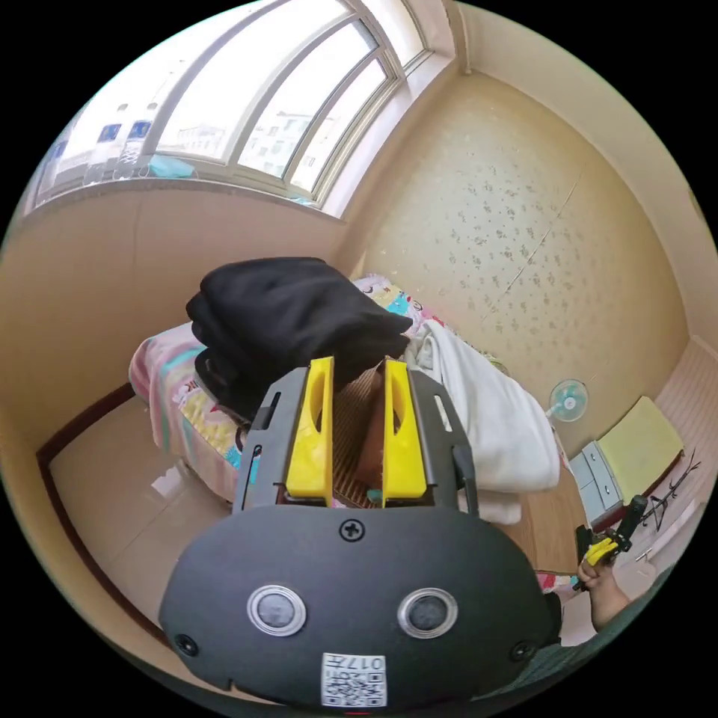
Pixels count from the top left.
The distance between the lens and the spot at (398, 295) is 1.5 meters.
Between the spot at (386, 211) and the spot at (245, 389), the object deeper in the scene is the spot at (386, 211).
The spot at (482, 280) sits 1.5 meters from the camera.
